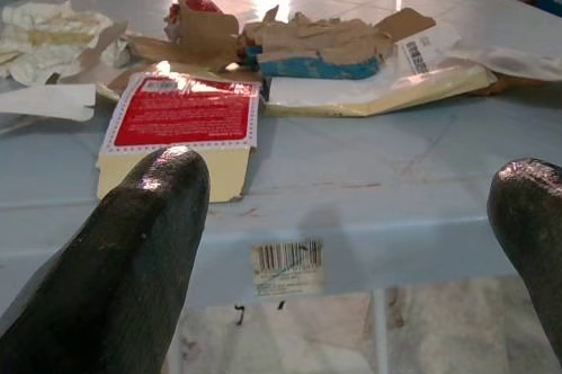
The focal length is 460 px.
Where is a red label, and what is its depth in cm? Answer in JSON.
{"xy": [171, 109], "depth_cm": 27.7}
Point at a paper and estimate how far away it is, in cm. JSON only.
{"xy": [71, 101], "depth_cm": 27.2}
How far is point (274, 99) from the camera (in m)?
0.318
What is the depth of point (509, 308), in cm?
108.3
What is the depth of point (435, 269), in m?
0.224
